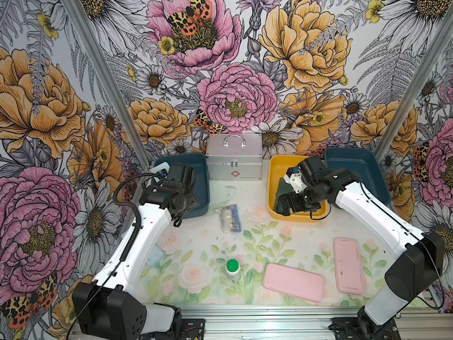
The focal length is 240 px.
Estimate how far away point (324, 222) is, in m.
1.01
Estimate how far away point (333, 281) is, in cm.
85.5
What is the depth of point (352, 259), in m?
0.88
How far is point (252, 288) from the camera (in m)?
0.84
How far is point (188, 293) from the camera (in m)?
0.83
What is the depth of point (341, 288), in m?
0.82
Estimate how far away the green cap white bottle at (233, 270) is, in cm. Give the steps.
Opposite edges: (233, 258), (233, 282)
Real size ≈ 8.5 cm
Size in pixels = 282 - 258 = 24 px
Depth = focal length * real size / size in pixels = 240 * 8.5 / 24 = 85.0 cm
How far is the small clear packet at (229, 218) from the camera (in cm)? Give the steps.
Opposite edges: (225, 205), (233, 232)
Real size ≈ 12.2 cm
Size in pixels = sqrt((233 - 225)^2 + (232 - 205)^2) = 28 px
Depth = focal length * real size / size in pixels = 240 * 12.2 / 28 = 104.6 cm
